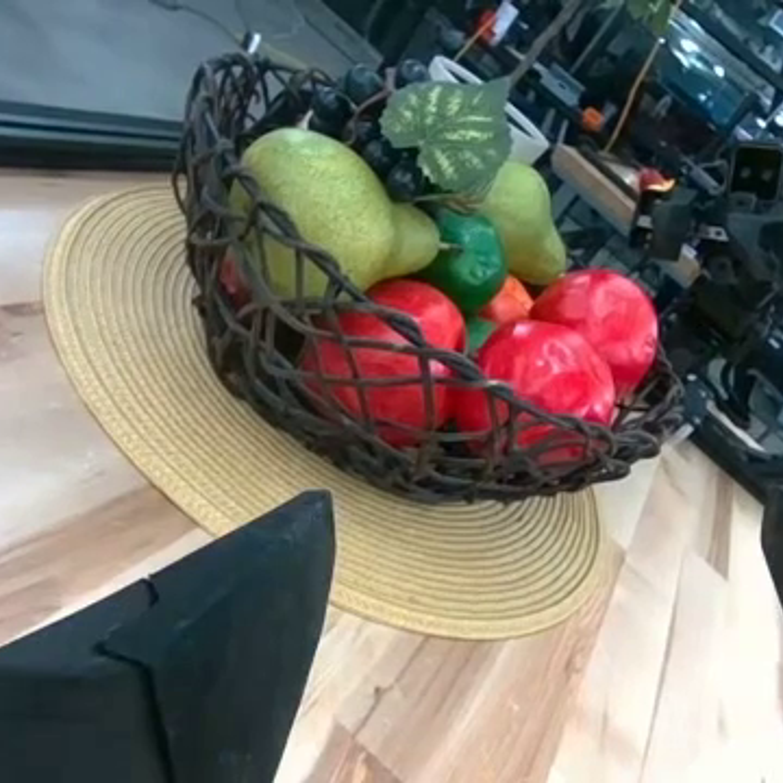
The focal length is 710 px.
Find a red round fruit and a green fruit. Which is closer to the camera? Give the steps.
Red round fruit: pixel (597, 303), depth ≈ 41.5 cm
Green fruit: pixel (514, 205), depth ≈ 46.0 cm
Depths: 41.5 < 46.0
Closer: red round fruit
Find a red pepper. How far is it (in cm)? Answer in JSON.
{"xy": [394, 403], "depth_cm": 30.1}
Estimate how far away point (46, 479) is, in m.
0.256
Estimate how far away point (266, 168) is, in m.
0.284
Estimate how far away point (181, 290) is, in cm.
38.5
